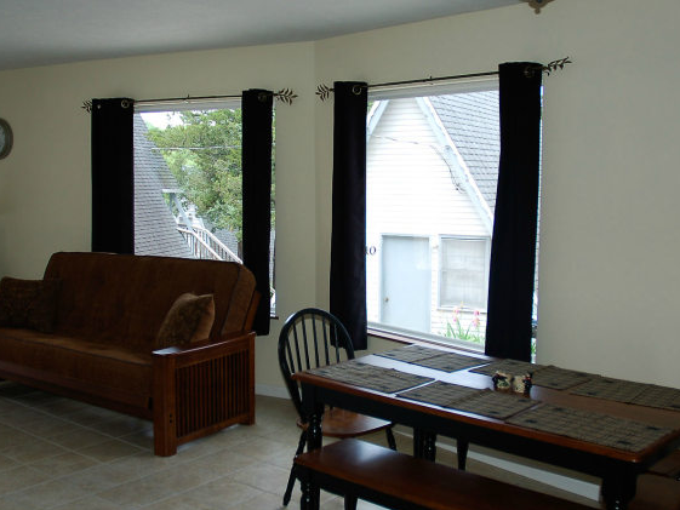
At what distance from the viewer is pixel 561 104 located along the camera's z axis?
3.49m

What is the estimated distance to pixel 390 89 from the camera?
4.21 meters

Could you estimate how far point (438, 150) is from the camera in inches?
164

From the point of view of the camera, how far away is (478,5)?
365 cm

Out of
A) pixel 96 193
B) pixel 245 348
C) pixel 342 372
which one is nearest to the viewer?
pixel 342 372

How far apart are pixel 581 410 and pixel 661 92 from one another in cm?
167

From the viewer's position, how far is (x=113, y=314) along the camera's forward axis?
4567 millimetres

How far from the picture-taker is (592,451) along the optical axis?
1.95m

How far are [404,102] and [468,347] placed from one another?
5.20 feet

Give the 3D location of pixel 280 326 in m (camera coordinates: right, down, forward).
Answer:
(-0.43, 0.52, 4.85)

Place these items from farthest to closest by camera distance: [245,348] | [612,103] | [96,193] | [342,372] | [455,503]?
[96,193] → [245,348] → [612,103] → [342,372] → [455,503]

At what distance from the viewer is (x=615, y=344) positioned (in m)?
3.32

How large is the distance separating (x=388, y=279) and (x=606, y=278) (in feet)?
4.93

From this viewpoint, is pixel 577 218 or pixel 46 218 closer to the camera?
pixel 577 218

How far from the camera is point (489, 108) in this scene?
3.92 metres

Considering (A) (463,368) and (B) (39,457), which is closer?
(A) (463,368)

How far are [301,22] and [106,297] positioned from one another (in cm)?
227

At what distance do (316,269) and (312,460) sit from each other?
2247 mm

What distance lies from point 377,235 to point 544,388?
2.12 meters

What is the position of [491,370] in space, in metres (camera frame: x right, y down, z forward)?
(0.63, 0.48, 2.81)

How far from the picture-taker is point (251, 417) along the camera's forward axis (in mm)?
4240

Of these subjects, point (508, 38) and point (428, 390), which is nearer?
point (428, 390)

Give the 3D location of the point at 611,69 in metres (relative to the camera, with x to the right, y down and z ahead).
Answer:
(1.32, -0.90, 3.30)
